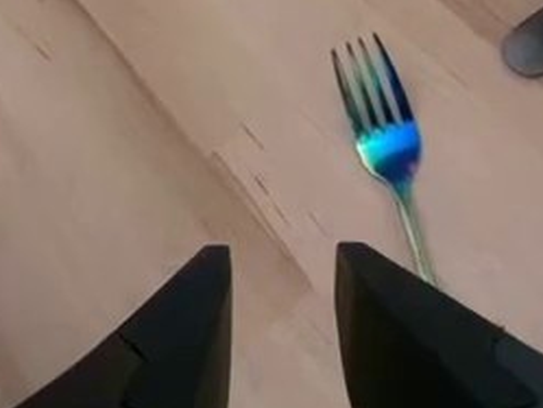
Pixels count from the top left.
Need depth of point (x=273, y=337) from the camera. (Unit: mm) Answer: 274mm
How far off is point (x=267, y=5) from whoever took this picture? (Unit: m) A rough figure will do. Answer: 0.31m
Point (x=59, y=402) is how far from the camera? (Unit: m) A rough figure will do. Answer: 0.06m
